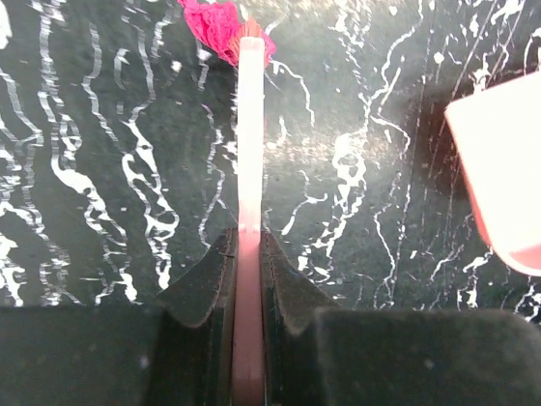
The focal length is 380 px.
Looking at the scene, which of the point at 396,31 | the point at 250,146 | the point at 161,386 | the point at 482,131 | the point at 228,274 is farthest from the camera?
the point at 396,31

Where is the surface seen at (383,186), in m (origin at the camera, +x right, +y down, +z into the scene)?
(0.092, -0.014, 0.314)

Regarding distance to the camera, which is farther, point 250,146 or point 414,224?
point 414,224

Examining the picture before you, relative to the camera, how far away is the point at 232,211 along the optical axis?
12.35 inches

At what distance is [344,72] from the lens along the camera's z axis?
0.275 m

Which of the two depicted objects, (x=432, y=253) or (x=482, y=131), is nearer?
(x=482, y=131)

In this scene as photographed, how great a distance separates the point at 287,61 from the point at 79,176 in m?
0.183

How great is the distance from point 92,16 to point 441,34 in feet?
0.799

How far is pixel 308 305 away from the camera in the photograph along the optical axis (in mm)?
79

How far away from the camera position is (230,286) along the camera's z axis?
0.321 feet

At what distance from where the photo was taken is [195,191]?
304 millimetres

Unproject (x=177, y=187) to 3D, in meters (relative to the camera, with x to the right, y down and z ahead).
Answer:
(-0.075, -0.013, 0.302)

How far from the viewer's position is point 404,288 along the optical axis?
0.359 meters

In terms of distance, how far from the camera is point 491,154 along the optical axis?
0.250 meters

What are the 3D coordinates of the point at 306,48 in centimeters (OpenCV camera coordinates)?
(2.6, -10.9, 26.6)

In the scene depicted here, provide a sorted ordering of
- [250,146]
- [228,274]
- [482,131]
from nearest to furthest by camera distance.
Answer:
[228,274] < [250,146] < [482,131]

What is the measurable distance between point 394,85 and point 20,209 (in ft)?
1.021

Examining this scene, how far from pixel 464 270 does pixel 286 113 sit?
22.2 cm

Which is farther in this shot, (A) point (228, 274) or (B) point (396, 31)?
(B) point (396, 31)

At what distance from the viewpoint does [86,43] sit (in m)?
0.253

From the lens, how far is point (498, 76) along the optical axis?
284mm

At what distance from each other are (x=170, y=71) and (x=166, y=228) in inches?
5.02

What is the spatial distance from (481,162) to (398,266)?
0.130 m
